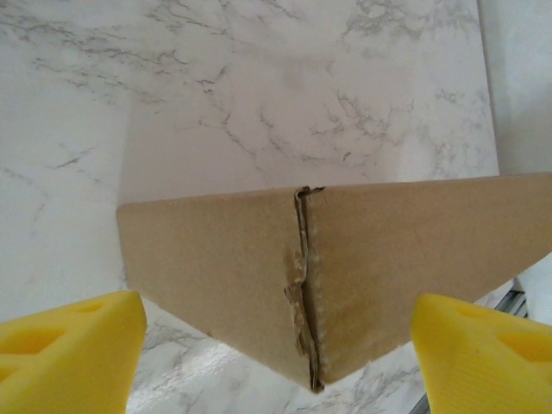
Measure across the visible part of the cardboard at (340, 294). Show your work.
Real size ≈ 4.8 cm
Endpoints: (334, 187), (345, 375)
Size in the image = √((345 − 334)² + (375 − 187)²) = 188 px
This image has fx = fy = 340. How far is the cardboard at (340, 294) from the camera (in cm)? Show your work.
Depth = focal length × real size ÷ size in the image = 340 × 4.8 ÷ 188 = 8.7 cm
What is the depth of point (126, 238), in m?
0.19
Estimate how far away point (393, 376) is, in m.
0.38
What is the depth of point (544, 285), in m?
0.65
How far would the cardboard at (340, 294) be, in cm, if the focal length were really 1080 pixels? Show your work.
Depth = focal length × real size ÷ size in the image = 1080 × 4.8 ÷ 188 = 27.6 cm
